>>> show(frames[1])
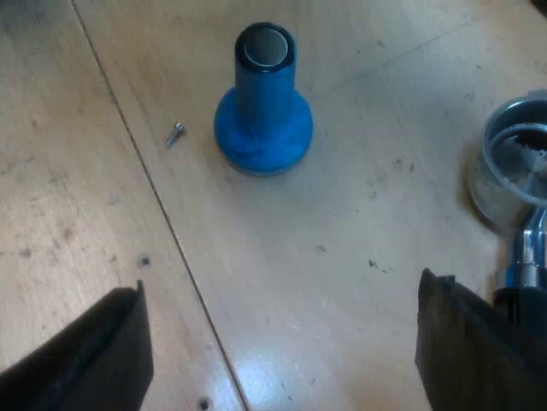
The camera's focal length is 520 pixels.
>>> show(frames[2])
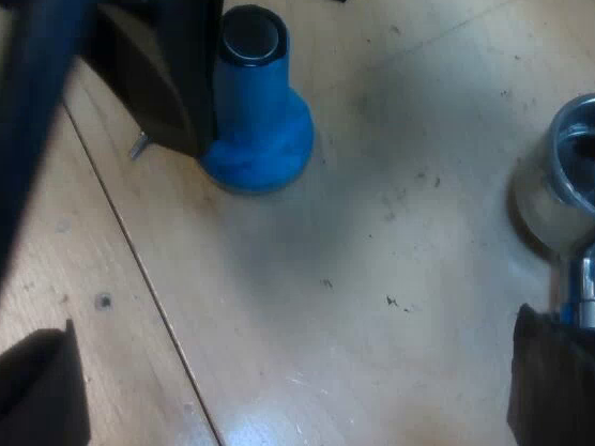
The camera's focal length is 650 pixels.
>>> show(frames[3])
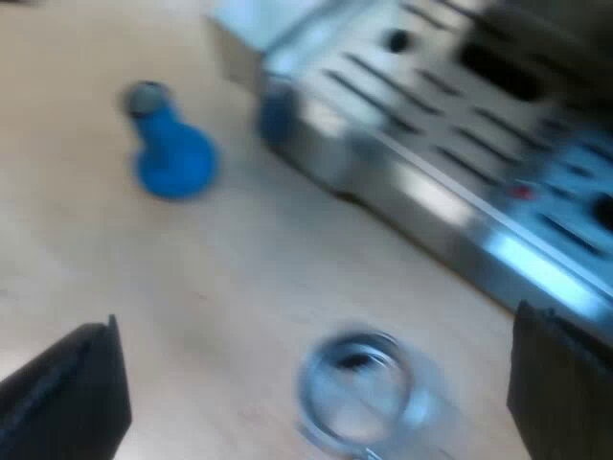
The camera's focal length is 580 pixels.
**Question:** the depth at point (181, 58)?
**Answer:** 0.404 m.

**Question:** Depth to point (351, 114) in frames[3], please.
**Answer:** 0.301 m.

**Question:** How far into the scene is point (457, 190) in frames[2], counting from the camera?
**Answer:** 0.271 m.

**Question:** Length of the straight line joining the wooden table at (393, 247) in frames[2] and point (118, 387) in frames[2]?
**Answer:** 0.116 m.

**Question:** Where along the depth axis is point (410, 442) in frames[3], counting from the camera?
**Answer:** 0.293 m.

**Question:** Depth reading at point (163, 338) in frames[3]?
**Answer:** 0.319 m.

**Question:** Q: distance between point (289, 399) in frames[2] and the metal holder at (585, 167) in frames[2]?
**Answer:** 0.147 m.

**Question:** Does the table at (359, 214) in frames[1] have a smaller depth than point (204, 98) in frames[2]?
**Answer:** No.

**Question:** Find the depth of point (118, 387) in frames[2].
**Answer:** 0.231 m.

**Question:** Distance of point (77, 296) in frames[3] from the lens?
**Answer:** 0.332 m.

